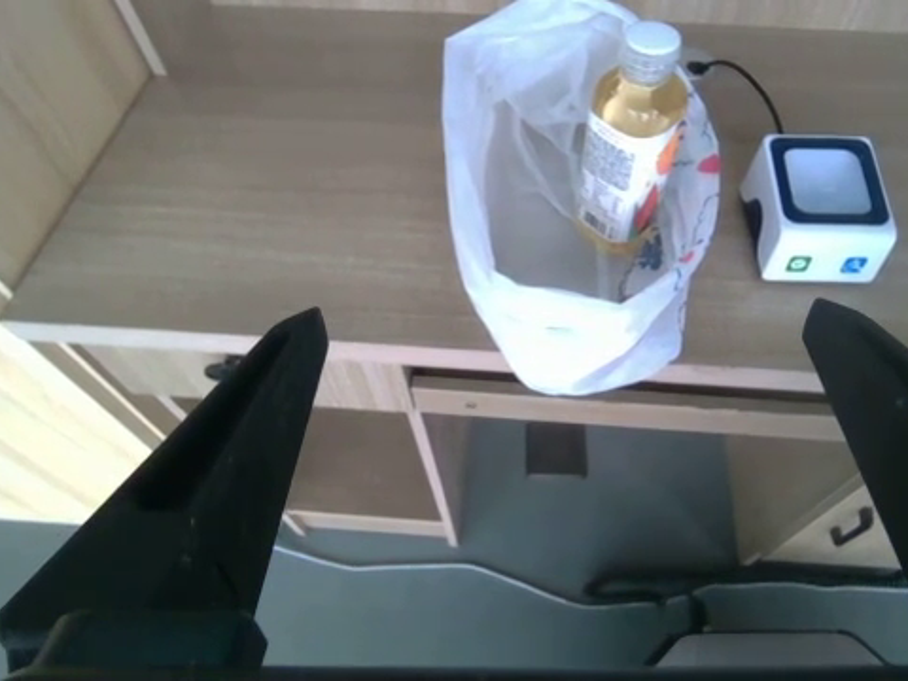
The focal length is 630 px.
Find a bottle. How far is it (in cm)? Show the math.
Location: (638, 112)
Opposite edges: (586, 126), (677, 147)
Apparent size = √((677 - 586)² + (147 - 126)²) = 93 px
True size ≈ 6.8 cm
Distance from the camera = focal length · true size / apparent size = 630 · 6.8 / 93 = 46.1 cm
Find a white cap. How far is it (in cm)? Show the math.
Location: (649, 36)
Opposite edges: (623, 52), (680, 52)
Apparent size = 680 - 623 = 57 px
True size ≈ 3.7 cm
Distance from the camera = focal length · true size / apparent size = 630 · 3.7 / 57 = 40.9 cm
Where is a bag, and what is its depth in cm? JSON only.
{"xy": [583, 343], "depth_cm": 42.0}
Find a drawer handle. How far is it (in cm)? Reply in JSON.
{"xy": [842, 538], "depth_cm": 81.1}
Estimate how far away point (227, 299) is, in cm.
51.6
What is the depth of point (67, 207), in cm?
57.4
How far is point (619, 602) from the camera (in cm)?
106.5
